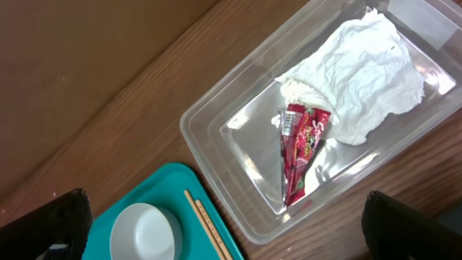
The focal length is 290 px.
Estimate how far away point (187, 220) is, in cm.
45.7
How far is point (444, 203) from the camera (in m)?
0.335
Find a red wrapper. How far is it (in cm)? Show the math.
Position in the image: (304, 124)
Opposite edges: (283, 186), (309, 108)
Size in pixels = sqrt((309 - 283)^2 + (186 - 108)^2) = 82 px
True size: about 10.8 cm
Distance from the camera = focal length * true size / size in pixels = 290 * 10.8 / 82 = 38.2 cm
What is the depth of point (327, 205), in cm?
38.6
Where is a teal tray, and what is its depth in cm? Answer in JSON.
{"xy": [159, 192], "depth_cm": 48.8}
